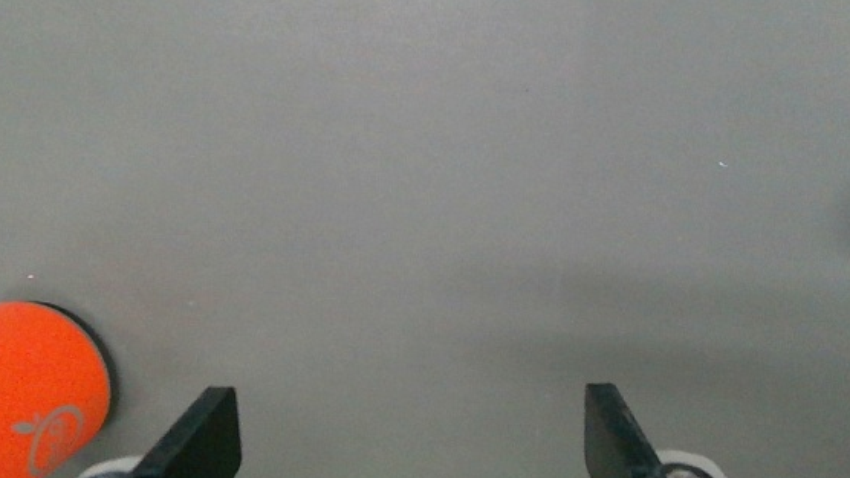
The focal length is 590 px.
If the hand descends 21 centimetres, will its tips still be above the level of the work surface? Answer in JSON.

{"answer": true}

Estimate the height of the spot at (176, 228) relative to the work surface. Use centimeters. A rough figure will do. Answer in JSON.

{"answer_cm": 0}

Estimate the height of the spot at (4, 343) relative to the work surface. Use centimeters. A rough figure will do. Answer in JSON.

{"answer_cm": 9}

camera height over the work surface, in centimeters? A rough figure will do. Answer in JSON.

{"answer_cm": 56}

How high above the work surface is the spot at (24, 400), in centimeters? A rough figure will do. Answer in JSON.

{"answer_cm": 11}

